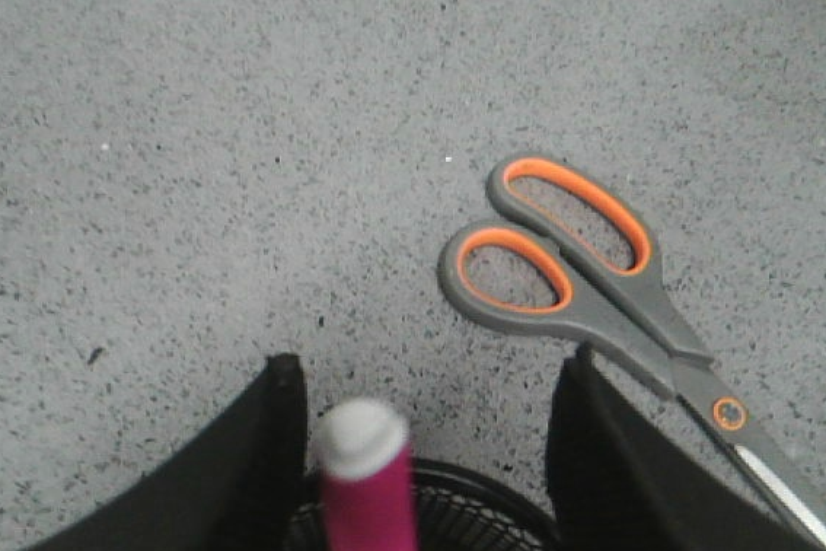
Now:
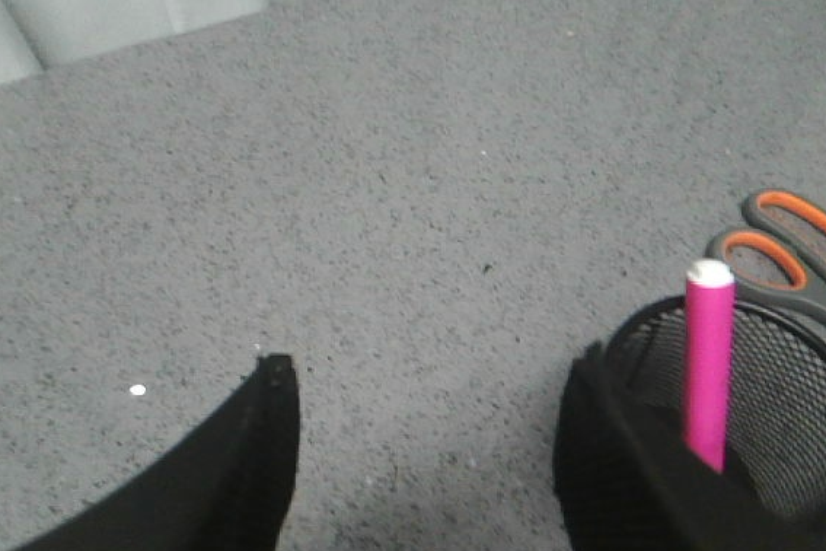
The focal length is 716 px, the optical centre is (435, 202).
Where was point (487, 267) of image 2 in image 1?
[96, 352]
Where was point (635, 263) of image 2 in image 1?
[338, 300]
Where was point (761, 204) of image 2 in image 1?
[510, 180]
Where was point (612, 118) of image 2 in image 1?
[307, 69]
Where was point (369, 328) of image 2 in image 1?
out of view
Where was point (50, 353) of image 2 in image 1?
out of view
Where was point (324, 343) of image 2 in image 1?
out of view
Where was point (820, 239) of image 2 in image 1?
[590, 218]
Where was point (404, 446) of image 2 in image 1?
out of view
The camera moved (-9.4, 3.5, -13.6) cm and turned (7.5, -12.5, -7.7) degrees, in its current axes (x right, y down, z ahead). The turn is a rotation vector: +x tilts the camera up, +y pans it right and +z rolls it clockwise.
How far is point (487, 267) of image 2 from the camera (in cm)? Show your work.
Match in image 1: (96, 352)
Lens distortion: small
With the camera's turn undone = (96, 352) rotated by (-7.5, 12.5, 7.7) degrees = (242, 402)
Disparity in x = 242 − 487 = -245 px
Pixels from centre = 242 − 435 = -193 px
Depth = (focal length × move right − pixels from centre × move ahead) ÷ disparity = (716 × (-9.4) − (-193) × (-13.6)) ÷ (-245) = (-6730.4 − 2624.8) ÷ (-245) = -9355.2 ÷ (-245) = 38.2 cm
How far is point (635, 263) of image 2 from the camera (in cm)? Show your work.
Match in image 1: (338, 300)
Lens distortion: small
With the camera's turn undone = (338, 300) rotated by (-7.5, 12.5, 7.7) degrees = (475, 393)
Disparity in x = 475 − 635 = -160 px
Pixels from centre = 475 − 435 = 40 px
Depth = (focal length × move right − pixels from centre × move ahead) ÷ disparity = (716 × (-9.4) − 40 × (-13.6)) ÷ (-160) = (-6730.4 − (-544)) ÷ (-160) = -6186.4 ÷ (-160) = 38.7 cm
